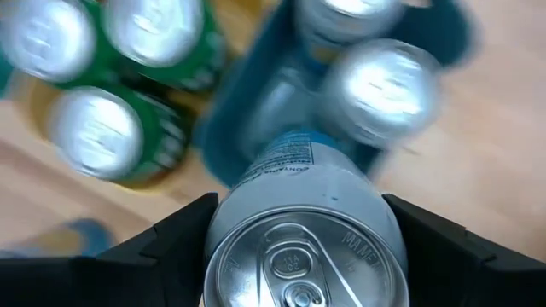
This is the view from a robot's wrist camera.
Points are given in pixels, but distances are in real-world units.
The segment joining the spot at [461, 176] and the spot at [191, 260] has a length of 0.301 m.
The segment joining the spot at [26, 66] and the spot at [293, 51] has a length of 0.201 m.
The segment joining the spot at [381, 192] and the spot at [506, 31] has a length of 0.201 m.
